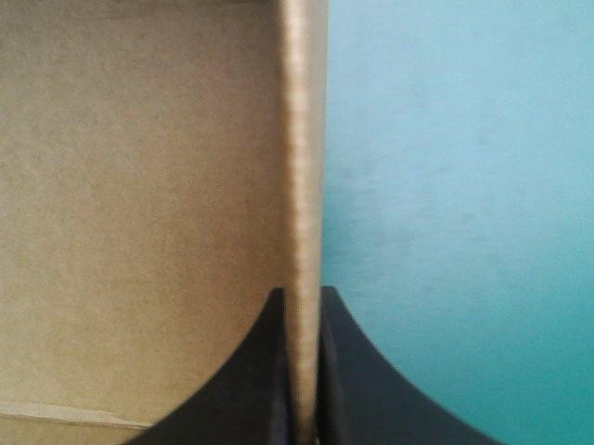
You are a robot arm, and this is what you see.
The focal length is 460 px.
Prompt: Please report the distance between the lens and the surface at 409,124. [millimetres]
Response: 243

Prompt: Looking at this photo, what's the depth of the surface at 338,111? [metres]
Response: 0.24

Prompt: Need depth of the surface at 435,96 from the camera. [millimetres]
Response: 243

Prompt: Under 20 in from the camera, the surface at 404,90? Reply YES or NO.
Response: YES.

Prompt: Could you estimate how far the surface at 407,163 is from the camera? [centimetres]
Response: 24

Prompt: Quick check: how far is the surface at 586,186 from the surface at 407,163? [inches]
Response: 4

